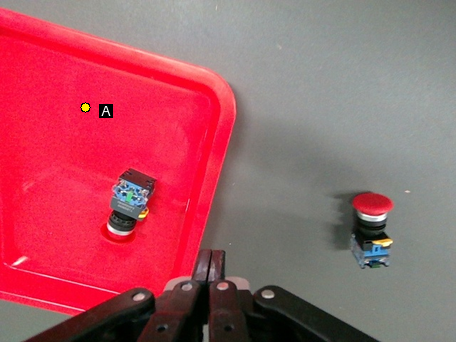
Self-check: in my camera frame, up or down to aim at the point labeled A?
up
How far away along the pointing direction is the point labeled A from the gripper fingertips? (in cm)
12.9
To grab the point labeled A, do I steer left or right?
left
